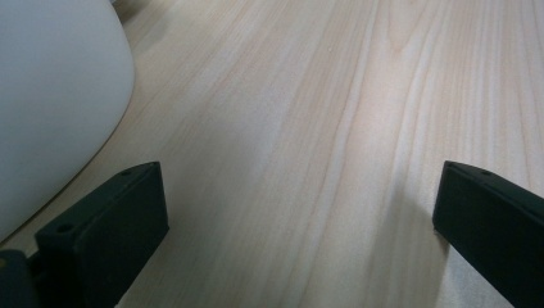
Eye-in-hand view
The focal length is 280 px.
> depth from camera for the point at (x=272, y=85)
12.5 centimeters.
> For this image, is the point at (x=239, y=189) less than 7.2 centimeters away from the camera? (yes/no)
No.
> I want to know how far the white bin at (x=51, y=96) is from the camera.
8.1 centimeters.
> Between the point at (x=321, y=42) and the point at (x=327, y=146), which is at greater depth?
The point at (x=321, y=42).
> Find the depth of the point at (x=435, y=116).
11.8 centimeters.
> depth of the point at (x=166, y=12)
14.6 centimeters.
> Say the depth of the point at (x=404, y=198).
10.1 centimeters.
